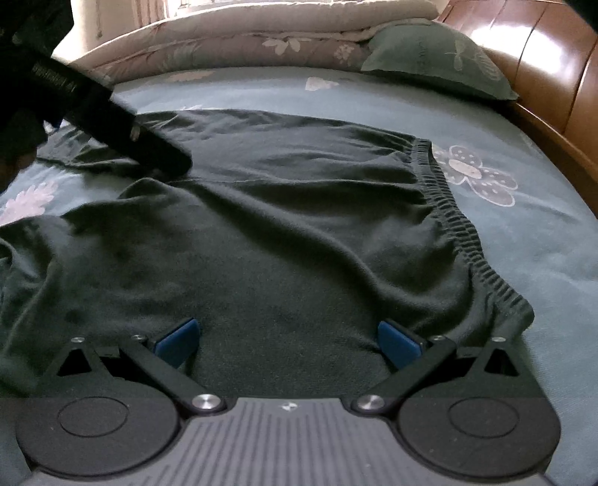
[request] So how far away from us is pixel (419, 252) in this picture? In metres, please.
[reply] 0.173 metres
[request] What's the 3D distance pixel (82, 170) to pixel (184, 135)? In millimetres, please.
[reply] 151 millimetres
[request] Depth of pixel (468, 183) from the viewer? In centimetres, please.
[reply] 26.1 centimetres
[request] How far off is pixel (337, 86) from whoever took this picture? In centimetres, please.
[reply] 49.8 centimetres
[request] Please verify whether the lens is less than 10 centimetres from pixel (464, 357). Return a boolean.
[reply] True
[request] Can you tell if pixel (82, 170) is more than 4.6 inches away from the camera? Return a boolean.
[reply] True
